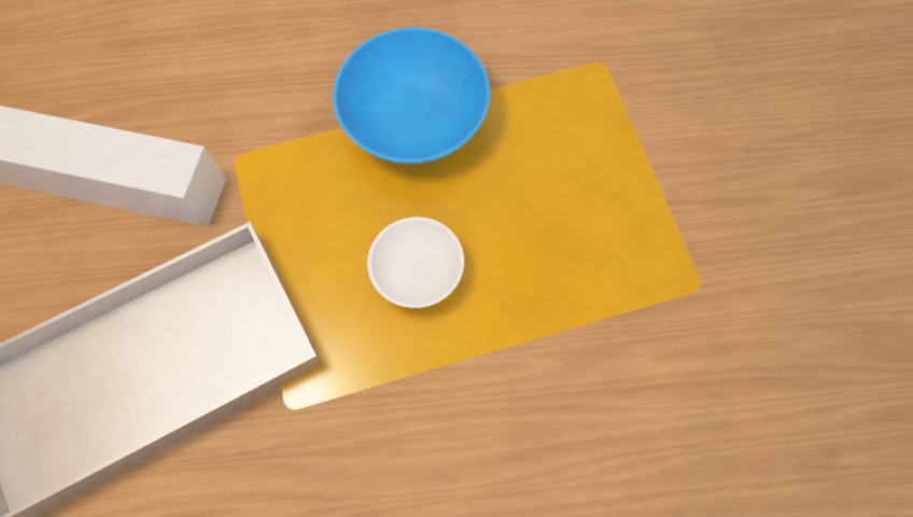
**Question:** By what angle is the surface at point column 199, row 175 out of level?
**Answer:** 90 degrees.

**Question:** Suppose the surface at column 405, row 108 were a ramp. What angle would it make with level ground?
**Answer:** 0 degrees.

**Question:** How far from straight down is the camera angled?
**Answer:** 20 degrees.

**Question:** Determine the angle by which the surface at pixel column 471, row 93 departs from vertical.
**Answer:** 39 degrees.

